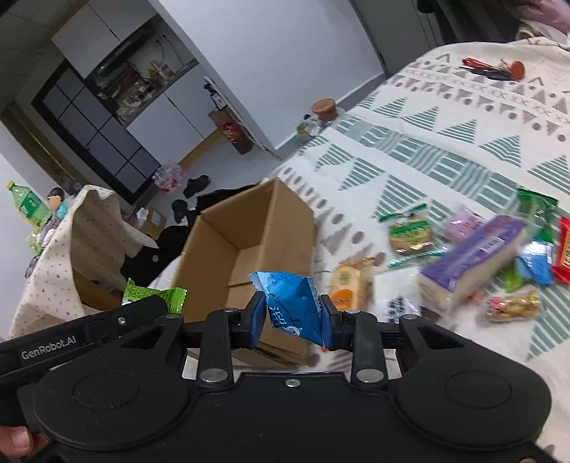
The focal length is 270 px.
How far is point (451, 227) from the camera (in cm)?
24.1
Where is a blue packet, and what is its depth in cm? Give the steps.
Location: (291, 296)
Edge pixels: (270, 317), (317, 294)
Size in pixels = √((317 − 270)² + (317 − 294)²) = 52 px
True size ≈ 2.6 cm
Distance = focal length × true size / size in pixels = 270 × 2.6 / 52 = 13.5 cm
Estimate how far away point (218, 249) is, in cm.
40.9
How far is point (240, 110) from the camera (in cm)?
136.8
